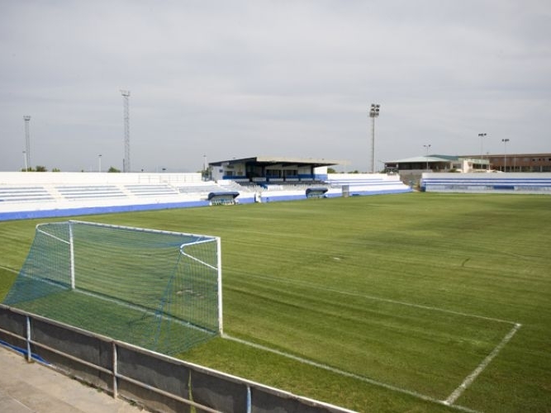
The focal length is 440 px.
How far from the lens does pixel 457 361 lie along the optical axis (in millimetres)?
7490

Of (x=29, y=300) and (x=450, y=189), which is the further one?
(x=450, y=189)

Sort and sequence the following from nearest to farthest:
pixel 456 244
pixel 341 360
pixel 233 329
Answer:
pixel 341 360
pixel 233 329
pixel 456 244

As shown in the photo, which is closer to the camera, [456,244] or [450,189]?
[456,244]

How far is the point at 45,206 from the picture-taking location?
32.8 meters

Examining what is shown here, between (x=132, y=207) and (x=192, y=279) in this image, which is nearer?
(x=192, y=279)

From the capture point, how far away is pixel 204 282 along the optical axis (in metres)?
12.2

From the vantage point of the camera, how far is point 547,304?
10.6 metres

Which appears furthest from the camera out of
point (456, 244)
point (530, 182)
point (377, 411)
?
point (530, 182)

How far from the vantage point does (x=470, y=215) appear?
31.5 m

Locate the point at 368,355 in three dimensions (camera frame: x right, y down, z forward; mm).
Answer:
(1614, 2601, 7717)

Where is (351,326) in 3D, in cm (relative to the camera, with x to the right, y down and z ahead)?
(157, 248, 912)

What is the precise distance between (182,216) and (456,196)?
131 feet

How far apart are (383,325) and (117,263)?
9163 mm

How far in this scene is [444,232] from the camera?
75.1ft

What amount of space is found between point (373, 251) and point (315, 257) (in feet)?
8.87

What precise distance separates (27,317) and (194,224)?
19.2 metres

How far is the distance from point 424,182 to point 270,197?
122 feet

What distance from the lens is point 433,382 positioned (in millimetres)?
6745

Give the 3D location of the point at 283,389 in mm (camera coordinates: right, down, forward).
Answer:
(121, 2680, 6491)

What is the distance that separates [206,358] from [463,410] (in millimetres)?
4087

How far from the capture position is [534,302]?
10759 millimetres

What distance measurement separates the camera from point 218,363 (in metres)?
7.42
